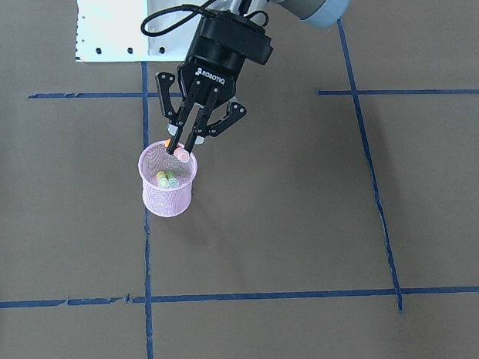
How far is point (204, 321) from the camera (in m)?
0.821
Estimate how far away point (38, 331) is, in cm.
80.8
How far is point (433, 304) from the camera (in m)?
0.849
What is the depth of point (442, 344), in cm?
82.1
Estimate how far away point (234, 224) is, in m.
0.891
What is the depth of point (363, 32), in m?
1.079
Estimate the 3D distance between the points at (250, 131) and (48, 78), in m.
0.393
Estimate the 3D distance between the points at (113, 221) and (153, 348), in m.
0.223
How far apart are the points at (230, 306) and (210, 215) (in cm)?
16.2
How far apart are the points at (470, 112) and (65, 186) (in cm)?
77.1
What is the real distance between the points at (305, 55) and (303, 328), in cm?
55.7
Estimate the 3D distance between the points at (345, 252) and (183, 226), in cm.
27.2
